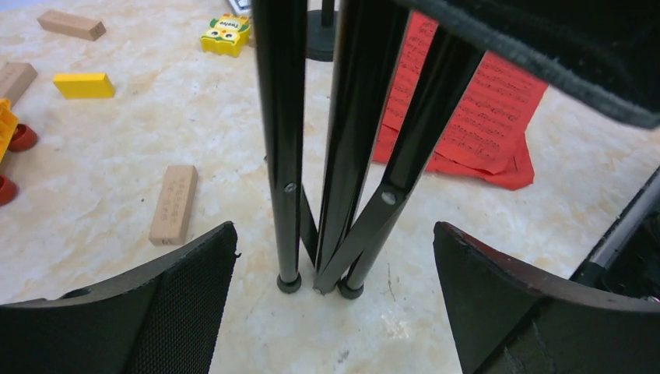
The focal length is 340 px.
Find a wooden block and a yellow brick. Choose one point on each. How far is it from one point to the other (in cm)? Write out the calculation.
Wooden block: at (168, 225), depth ≈ 27.6 cm
Yellow brick: at (78, 86), depth ≈ 35.9 cm
Offset in the image plane ≈ 19.8 cm
Depth offset = 35.9 - 27.6 = 8.3 cm
Total distance = √(offset in the image plane² + depth offset²) = √(19.8² + 8.3²) = 21.5 cm
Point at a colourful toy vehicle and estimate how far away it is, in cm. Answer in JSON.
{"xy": [17, 134], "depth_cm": 31.9}
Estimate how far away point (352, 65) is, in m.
0.094
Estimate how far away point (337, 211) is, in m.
0.156
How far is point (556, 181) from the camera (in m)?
0.352
